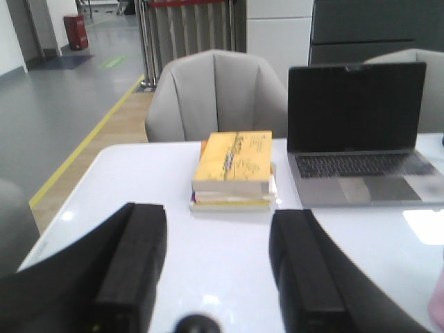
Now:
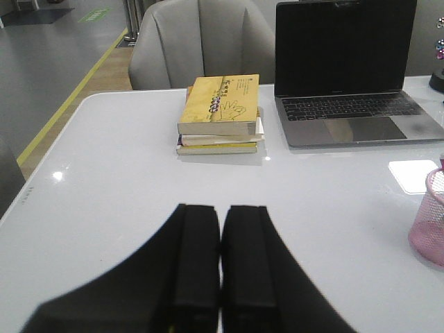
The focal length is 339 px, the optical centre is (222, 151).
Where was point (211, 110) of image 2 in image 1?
[224, 167]
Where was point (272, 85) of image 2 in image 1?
[284, 141]
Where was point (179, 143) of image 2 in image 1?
[192, 199]
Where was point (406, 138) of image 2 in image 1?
[421, 200]
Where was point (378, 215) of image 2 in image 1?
[396, 285]
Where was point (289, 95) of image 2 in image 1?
[302, 150]
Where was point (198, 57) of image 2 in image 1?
[212, 110]
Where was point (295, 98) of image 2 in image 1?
[307, 155]
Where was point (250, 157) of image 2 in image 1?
[263, 216]
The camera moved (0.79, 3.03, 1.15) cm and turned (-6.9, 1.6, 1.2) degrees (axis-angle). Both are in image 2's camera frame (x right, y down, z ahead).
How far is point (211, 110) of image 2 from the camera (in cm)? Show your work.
In image 1: (224, 167)
Lens distortion: small
Without the rotation = (224, 167) rotated by (6.9, -1.6, -1.2) degrees = (214, 126)
Shift in y = 126 − 110 = 16 px
Pixels from centre = 126 − 151 = -25 px
Depth = (focal length × move down − pixels from centre × move ahead) ÷ shift = (339 × 3.03 − (-25) × 1.15) ÷ 16 = (1027.17 − (-28.75)) ÷ 16 = 1055.92 ÷ 16 = 66.0 cm
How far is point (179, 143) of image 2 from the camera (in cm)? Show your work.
In image 1: (192, 199)
Lens distortion: small
Without the rotation = (192, 199) rotated by (6.9, -1.6, -1.2) degrees = (183, 159)
Shift in y = 159 − 143 = 16 px
Pixels from centre = 159 − 151 = 8 px
Depth = (focal length × move down − pixels from centre × move ahead) ÷ shift = (339 × 3.03 − 8 × 1.15) ÷ 16 = (1027.17 − 9.2) ÷ 16 = 1017.97 ÷ 16 = 63.6 cm
